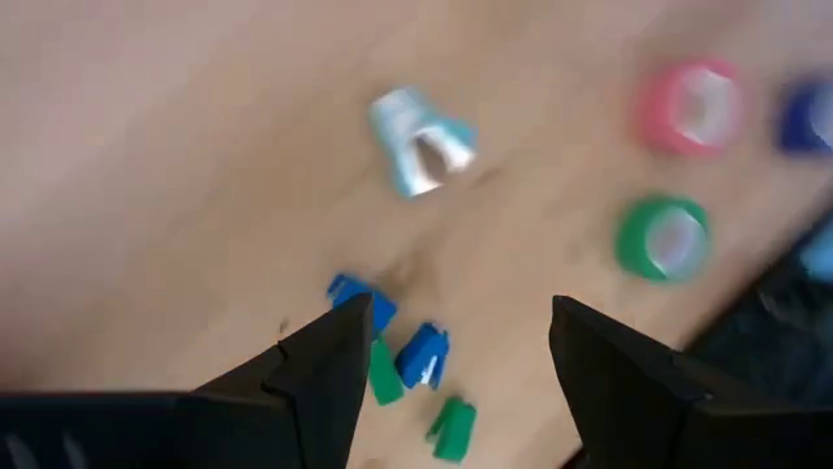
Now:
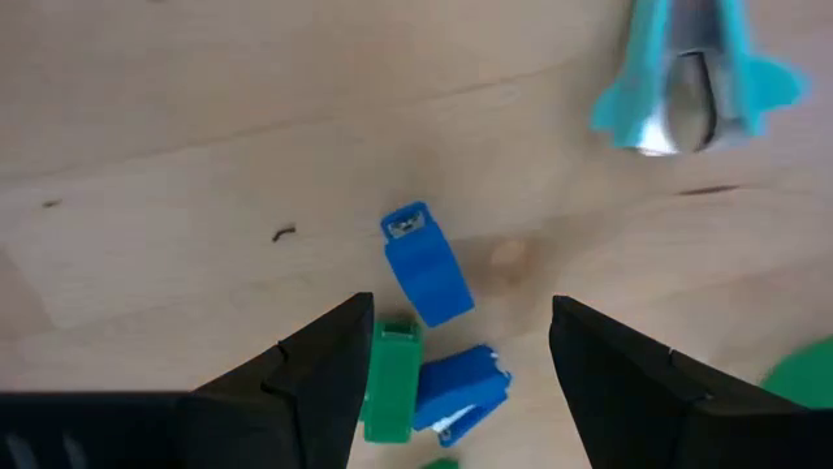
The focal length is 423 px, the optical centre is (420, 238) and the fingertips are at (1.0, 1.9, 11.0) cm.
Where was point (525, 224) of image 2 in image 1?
[403, 250]
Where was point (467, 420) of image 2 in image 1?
[438, 366]
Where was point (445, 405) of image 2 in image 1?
[419, 364]
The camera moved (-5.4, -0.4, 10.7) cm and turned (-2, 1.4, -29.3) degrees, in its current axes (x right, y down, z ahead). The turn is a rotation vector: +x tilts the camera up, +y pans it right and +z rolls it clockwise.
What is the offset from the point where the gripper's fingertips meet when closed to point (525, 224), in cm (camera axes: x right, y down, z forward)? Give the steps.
In image 1: (403, 250)
Lens distortion: small
Without the rotation = (403, 250) rotated by (2, -1.4, 29.3) degrees = (393, 223)
Shift in x = 393 − 525 = -132 px
Pixels from centre = 393 − 420 = -27 px
Depth = (focal length × move right − pixels from centre × move ahead) / shift = (423 × (-5.4) − (-27) × 10.7) / (-132) = (-2284.2 − (-288.9)) / (-132) = -1995.3 / (-132) = 15.1 cm
Right of the camera = (x − centre x) × depth / focal length = (525 − 420) × 15.1 / 423 = 3.7 cm
Down from the camera = (y − centre y) × depth / focal length = (224 − 238) × 15.1 / 423 = -0.5 cm
Offset = (right, down, depth) − fingertips = (3.7, -0.5, 15.1) − (1.0, 1.9, 11.0) = (2.7, -2.4, 4.1) cm
If I closed now, would that point be between the fingertips? no
